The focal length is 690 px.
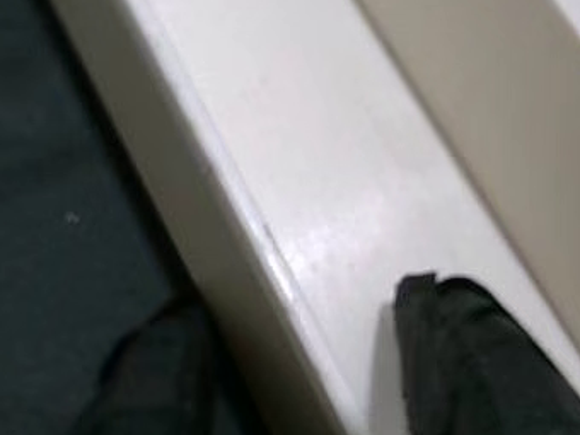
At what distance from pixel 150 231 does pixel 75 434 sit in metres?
0.053

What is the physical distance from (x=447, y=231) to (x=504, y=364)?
55mm

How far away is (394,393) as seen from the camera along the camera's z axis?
105 millimetres

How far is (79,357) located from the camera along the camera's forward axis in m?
0.106

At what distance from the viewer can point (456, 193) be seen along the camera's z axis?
132 millimetres

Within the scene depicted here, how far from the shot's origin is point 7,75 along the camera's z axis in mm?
124

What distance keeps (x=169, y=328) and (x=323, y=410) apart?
0.022 metres

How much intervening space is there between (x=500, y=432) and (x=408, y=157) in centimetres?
7.3

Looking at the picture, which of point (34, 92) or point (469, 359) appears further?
point (34, 92)

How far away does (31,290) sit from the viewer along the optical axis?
0.357ft

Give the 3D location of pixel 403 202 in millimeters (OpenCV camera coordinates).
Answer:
(20, -3, 127)

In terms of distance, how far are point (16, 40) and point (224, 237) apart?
0.211ft

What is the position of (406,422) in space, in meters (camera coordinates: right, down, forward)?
(0.017, 0.030, 0.103)

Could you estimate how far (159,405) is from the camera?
71 millimetres

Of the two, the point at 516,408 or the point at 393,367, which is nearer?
the point at 516,408

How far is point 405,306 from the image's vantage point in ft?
0.333

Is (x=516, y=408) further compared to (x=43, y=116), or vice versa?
(x=43, y=116)

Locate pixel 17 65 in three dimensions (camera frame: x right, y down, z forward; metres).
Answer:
(-0.050, -0.028, 0.125)

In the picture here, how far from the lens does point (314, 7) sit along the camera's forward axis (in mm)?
143

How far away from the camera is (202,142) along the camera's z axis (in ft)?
0.307
